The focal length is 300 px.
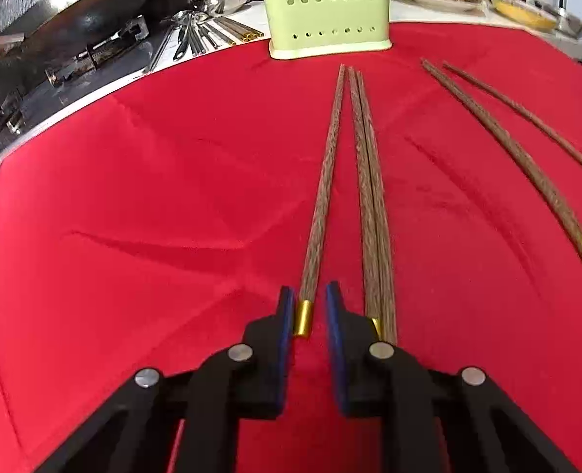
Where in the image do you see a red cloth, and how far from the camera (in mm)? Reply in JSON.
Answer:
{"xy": [113, 197], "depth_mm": 197}

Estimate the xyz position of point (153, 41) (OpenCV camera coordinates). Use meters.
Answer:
(-0.273, -0.371, 0.445)

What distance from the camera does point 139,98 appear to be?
292mm

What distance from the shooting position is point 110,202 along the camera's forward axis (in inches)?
7.66

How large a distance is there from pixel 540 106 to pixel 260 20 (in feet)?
1.52

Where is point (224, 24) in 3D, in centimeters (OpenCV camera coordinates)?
(-13.0, -39.0, 44.4)

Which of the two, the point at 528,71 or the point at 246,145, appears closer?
the point at 246,145

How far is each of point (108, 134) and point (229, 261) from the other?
0.22 m

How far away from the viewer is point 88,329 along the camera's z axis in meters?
0.14

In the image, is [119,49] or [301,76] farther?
[119,49]

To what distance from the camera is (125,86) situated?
328 millimetres

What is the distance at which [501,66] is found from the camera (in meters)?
0.25

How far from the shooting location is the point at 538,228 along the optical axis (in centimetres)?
13.3

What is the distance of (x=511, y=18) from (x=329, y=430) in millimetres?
791

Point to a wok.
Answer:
[78,13]

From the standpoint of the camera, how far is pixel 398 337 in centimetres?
11.9

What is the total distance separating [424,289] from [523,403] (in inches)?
3.05

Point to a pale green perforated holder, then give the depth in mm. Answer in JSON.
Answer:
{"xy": [326, 3], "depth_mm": 237}

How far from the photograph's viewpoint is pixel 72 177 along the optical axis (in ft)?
0.74
